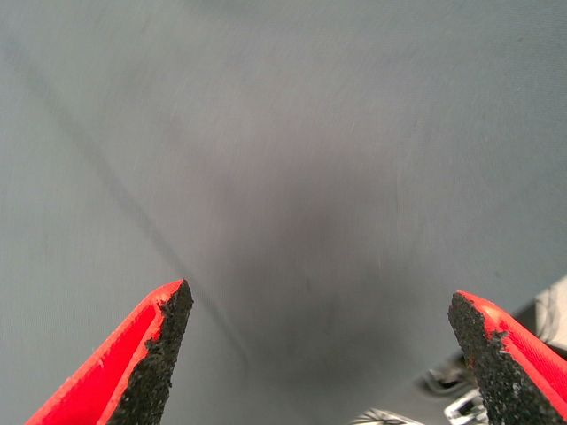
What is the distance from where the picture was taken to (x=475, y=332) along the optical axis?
0.083 m

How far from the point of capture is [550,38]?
17.3 cm

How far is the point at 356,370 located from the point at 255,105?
146 mm

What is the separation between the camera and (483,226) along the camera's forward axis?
18.1 centimetres

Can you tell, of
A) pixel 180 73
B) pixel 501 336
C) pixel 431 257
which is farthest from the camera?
pixel 431 257

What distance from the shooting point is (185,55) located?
6.21 inches

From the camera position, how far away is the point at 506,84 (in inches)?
6.83

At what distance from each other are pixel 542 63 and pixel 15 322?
11.44 inches

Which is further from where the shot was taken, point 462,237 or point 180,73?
point 462,237

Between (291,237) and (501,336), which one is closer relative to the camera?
(501,336)

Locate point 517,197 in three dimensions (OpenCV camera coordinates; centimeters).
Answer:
(12.1, -1.0, 18.0)

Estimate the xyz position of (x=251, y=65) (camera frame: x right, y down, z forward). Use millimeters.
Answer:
(-18, -71, 161)

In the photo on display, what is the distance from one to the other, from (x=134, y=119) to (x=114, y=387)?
12.8cm

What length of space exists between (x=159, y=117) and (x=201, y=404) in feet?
0.475

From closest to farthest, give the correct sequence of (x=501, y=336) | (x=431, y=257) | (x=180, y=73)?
(x=501, y=336) → (x=180, y=73) → (x=431, y=257)

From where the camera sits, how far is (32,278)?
6.37 inches

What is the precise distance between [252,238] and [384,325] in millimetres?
83

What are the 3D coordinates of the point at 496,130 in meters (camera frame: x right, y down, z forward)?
(0.107, -0.044, 0.176)

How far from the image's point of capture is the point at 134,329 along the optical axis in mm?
73

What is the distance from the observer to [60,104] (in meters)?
0.155

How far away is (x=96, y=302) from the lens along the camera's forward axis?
0.543 ft

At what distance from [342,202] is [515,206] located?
9.4 cm
